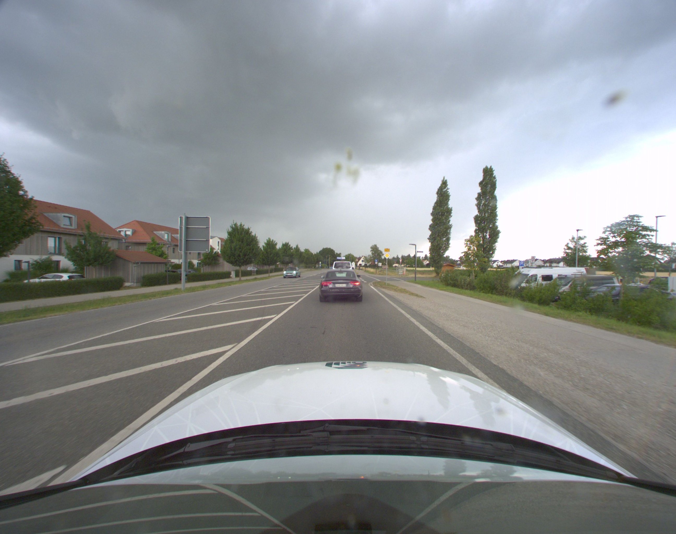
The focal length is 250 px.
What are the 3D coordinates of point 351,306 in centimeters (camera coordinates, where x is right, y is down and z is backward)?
(35, 152, -943)

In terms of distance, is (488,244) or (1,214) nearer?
(1,214)

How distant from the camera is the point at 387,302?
1037cm

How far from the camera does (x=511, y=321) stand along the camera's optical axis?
7.66 metres

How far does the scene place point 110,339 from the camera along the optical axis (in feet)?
18.1

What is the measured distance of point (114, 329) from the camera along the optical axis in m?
6.27

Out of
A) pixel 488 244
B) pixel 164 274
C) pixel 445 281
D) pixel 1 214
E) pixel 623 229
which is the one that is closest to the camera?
pixel 1 214

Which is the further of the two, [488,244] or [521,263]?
[488,244]

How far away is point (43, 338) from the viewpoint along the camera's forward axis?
18.6 ft

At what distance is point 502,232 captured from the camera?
127 ft

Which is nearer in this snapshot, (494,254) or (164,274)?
(164,274)

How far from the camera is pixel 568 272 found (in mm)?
20922

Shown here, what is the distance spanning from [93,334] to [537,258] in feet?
128

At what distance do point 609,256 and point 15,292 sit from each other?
103 ft

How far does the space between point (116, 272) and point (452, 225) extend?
42.2 meters

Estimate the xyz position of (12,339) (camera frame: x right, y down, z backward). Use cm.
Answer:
(-725, 160, -555)

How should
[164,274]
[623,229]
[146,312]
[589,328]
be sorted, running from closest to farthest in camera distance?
[589,328], [146,312], [623,229], [164,274]

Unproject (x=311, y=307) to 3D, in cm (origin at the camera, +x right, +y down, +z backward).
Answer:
(-118, 153, -944)

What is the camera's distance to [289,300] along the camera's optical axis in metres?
11.3

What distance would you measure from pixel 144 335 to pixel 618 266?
17902 millimetres

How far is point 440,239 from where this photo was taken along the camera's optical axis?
125 feet

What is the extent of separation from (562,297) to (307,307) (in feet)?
42.3

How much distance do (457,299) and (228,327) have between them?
35.6ft
